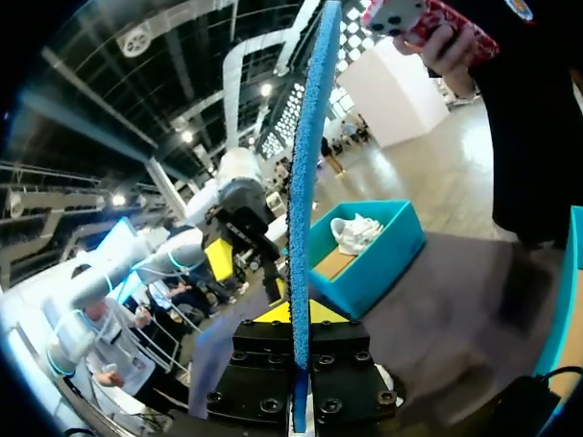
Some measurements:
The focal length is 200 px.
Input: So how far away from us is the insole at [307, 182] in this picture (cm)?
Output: 5.8 centimeters
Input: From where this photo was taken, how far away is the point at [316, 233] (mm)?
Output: 769 millimeters
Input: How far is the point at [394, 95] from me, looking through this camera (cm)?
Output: 409.3 centimeters
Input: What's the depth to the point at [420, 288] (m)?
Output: 0.372 meters
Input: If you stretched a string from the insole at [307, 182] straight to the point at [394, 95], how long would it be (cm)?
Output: 581.8 centimeters
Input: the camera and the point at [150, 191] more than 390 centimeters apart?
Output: yes
